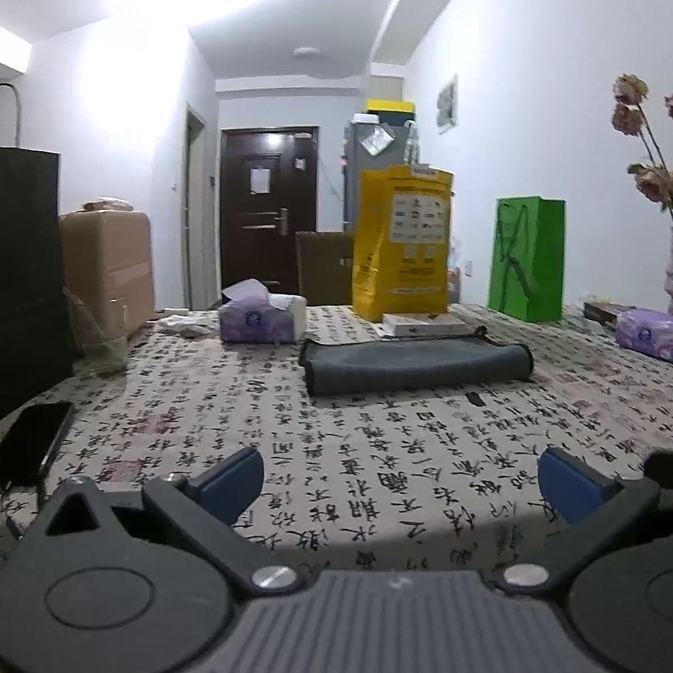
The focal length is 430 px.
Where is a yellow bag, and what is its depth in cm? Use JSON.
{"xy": [402, 222], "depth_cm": 80.4}
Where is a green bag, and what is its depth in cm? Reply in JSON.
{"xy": [527, 267], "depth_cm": 89.5}
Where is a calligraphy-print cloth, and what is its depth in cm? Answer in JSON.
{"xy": [405, 478], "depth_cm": 33.1}
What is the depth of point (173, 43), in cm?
242.2
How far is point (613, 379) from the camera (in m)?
0.55
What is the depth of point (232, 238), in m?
4.65
